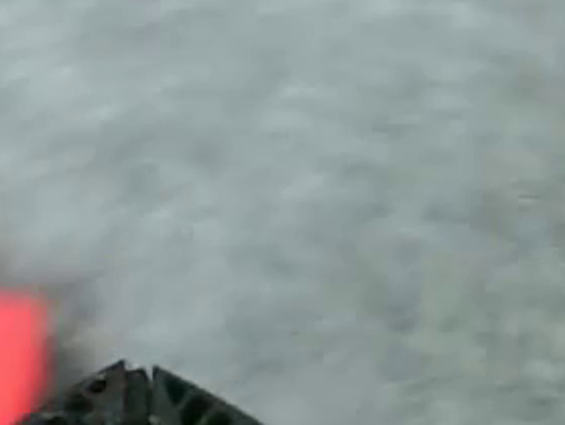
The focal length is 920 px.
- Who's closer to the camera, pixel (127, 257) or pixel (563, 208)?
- Pixel (127, 257).
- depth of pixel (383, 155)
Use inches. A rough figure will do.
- 8 inches.
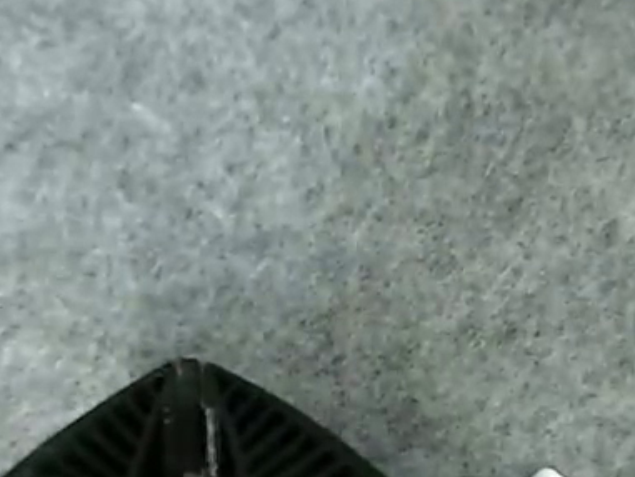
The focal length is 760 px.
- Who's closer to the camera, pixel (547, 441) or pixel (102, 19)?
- Pixel (102, 19).
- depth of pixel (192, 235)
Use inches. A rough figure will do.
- 4 inches.
